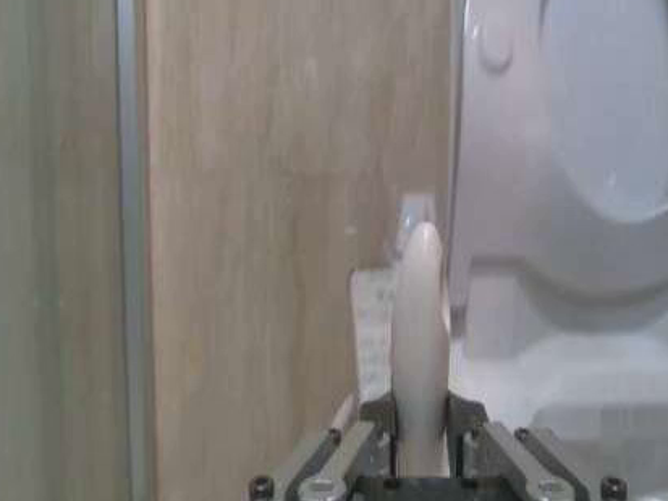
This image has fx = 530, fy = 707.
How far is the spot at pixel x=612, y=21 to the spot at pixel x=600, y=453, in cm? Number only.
36.7
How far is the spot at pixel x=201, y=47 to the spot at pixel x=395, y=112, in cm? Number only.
30.3
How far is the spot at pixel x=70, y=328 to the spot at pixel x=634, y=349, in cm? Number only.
73.9
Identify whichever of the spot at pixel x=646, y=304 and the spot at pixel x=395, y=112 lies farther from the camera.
spot at pixel x=395, y=112
